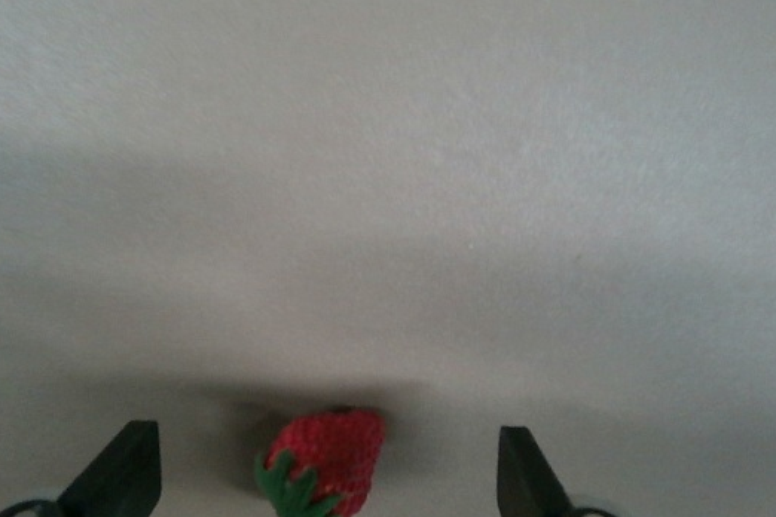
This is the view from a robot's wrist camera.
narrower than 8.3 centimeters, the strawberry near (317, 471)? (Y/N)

Y

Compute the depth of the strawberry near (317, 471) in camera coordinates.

0.152 meters

